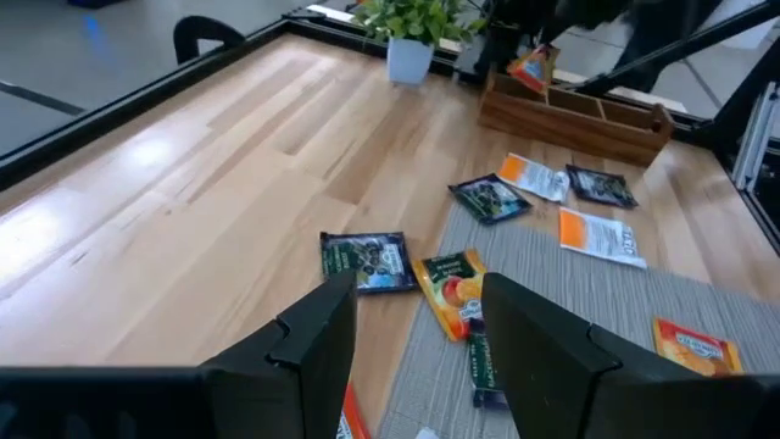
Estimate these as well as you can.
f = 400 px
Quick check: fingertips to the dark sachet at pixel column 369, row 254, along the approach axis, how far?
211 millimetres

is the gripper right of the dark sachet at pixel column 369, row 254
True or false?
true

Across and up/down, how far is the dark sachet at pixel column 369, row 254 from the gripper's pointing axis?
30 millimetres to the left, 85 millimetres down

